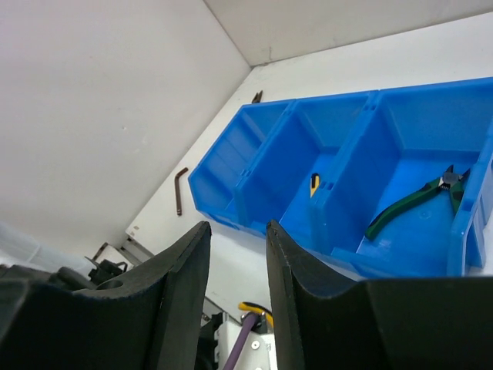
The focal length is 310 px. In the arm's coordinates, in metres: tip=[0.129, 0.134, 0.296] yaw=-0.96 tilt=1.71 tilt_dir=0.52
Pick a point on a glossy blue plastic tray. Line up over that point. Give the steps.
Glossy blue plastic tray: at (373, 144)
Spot straight below the gripper: below the image
Error right in the image ≈ 0.083 m
Error up in the image ≈ 0.248 m
Image right, in the arm's axes = (cos(yaw), sin(yaw)) = (cos(-0.96), sin(-0.96)) = (0.574, -0.819)
Image up, in the arm's axes = (-sin(yaw), cos(yaw)) = (0.819, 0.574)
Move = error right × image right + error up × image up = 0.083 × (0.574, -0.819) + 0.248 × (0.819, 0.574) = (0.251, 0.074) m
Goal = tip + move = (0.129, 0.134) + (0.251, 0.074) = (0.380, 0.208) m
Length of the move = √(0.251² + 0.074²) = 0.262 m
Lined up before the move (within 0.02 m)? 0.262 ≥ 0.02, so no
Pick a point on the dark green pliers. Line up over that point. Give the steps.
Dark green pliers: at (451, 181)
Spot straight below the gripper: below the image
Error right in the image ≈ 0.145 m
Error up in the image ≈ 0.193 m
Image right, in the arm's axes = (cos(yaw), sin(yaw)) = (cos(-0.96), sin(-0.96)) = (0.574, -0.819)
Image up, in the arm's axes = (-sin(yaw), cos(yaw)) = (0.819, 0.574)
Move = error right × image right + error up × image up = 0.145 × (0.574, -0.819) + 0.193 × (0.819, 0.574) = (0.241, -0.008) m
Goal = tip + move = (0.129, 0.134) + (0.241, -0.008) = (0.370, 0.126) m
Length of the move = √(0.241² + (-0.008)²) = 0.241 m
Lined up before the move (within 0.02 m)? 0.241 ≥ 0.02, so no
